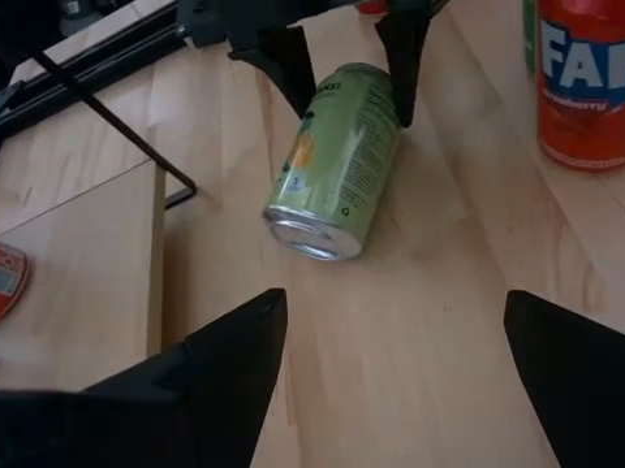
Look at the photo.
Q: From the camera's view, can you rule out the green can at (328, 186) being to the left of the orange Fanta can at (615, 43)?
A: no
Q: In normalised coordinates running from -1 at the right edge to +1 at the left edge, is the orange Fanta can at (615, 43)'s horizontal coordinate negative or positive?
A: negative
